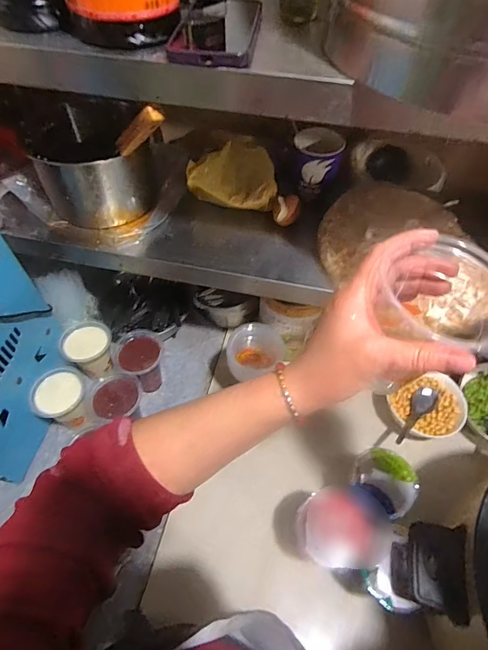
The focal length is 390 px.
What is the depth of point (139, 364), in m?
0.714
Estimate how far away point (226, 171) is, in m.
0.634
